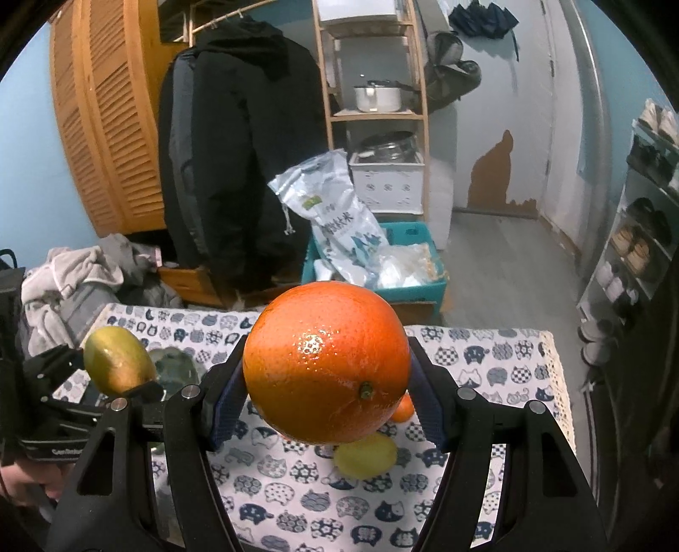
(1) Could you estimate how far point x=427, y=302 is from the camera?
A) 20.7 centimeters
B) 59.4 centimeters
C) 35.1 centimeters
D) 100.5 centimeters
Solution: B
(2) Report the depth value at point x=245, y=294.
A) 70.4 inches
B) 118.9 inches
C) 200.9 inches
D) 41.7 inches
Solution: D
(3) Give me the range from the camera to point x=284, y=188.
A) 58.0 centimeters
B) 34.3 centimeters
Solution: A
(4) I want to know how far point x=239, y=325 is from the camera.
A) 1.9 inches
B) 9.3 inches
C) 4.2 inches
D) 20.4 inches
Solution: D
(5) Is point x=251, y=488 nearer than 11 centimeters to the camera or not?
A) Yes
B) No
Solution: B
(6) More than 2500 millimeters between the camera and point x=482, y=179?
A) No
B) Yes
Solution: A
